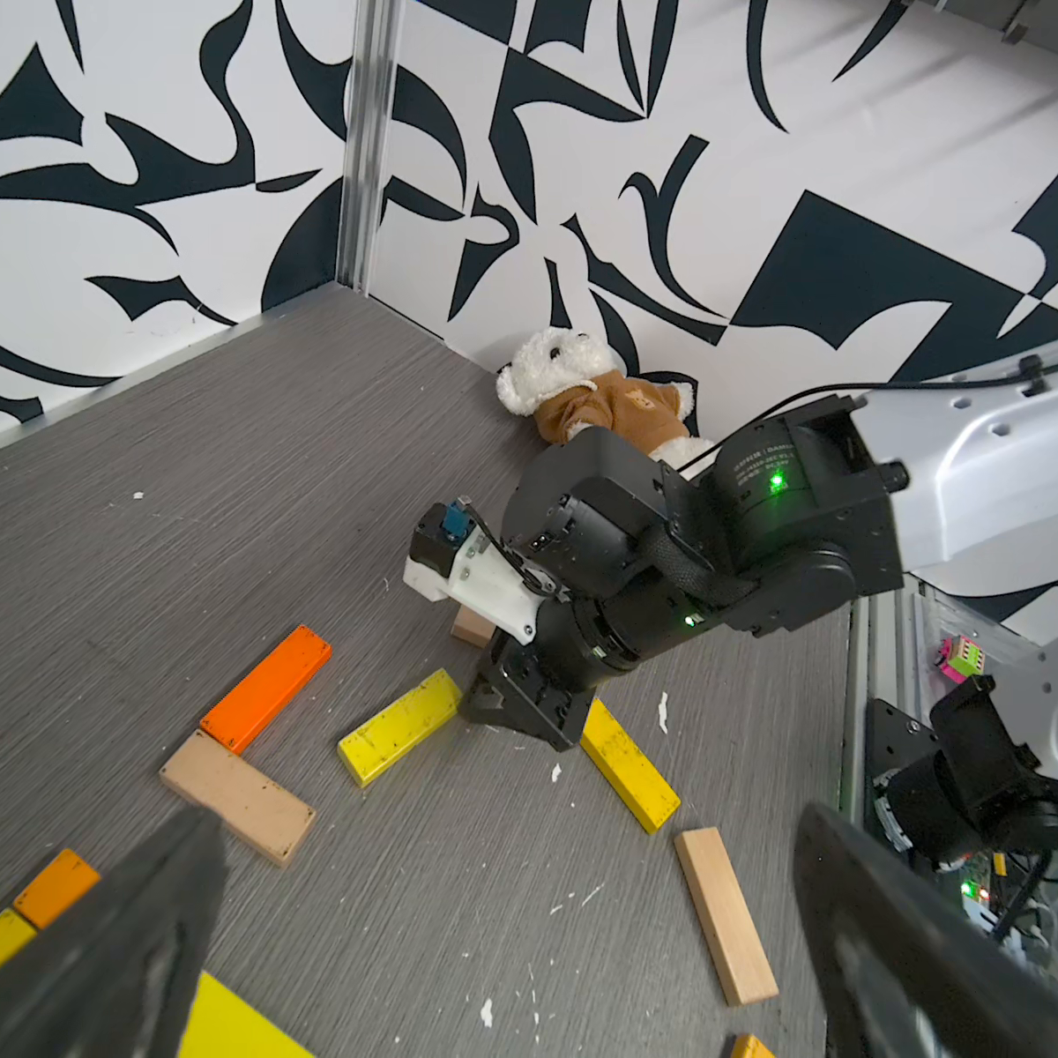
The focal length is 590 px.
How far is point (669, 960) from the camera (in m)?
0.37
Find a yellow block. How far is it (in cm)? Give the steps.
Position in the image: (427, 707)
Edge pixels: (348, 767), (454, 682)
Size in the image = √((454 - 348)² + (767 - 682)²) = 136 px
Physical size ≈ 9.1 cm
Depth = focal length × physical size / size in the image = 590 × 9.1 / 136 = 39.5 cm
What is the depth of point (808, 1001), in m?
0.37
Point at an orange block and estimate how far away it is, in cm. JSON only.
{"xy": [257, 699], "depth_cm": 38.9}
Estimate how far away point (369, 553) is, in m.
0.51
